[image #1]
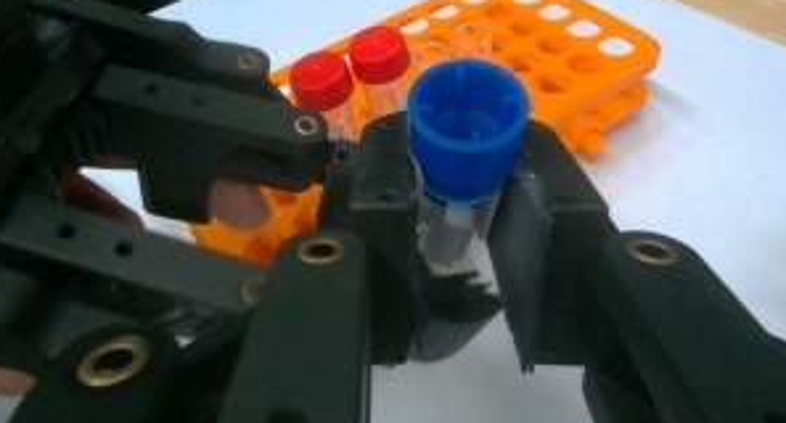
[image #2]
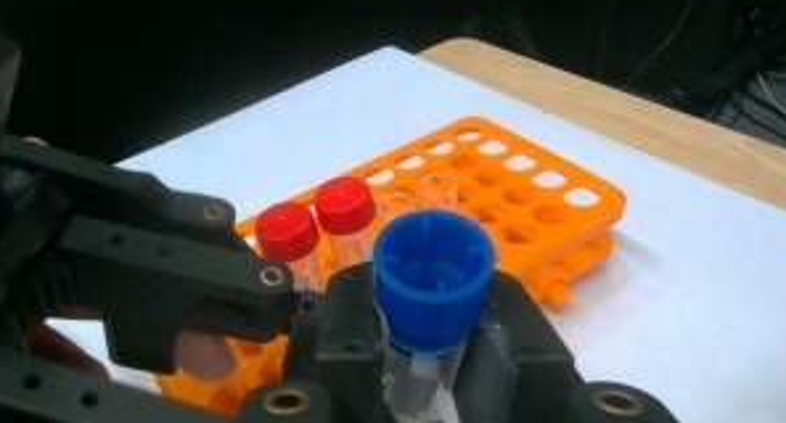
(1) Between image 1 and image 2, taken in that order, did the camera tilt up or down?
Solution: Up.
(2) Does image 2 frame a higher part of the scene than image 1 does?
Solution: Yes.
